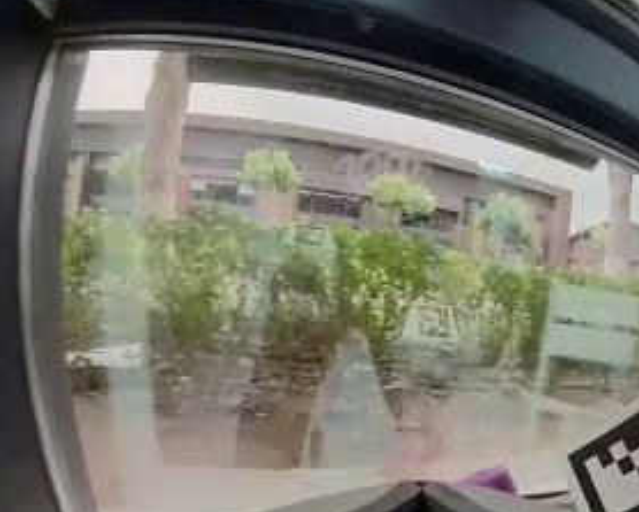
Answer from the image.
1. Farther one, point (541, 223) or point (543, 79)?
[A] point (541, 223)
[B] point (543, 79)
A
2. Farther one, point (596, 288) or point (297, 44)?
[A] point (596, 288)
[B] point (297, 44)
A
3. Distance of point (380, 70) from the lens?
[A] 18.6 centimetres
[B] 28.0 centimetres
B
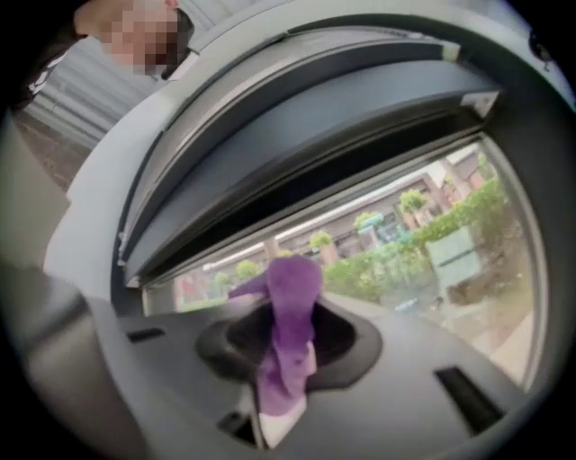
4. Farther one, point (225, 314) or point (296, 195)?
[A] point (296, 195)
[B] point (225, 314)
A
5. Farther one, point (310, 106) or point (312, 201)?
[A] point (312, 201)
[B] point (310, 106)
A
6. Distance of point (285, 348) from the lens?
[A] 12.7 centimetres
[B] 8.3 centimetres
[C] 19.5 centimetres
B
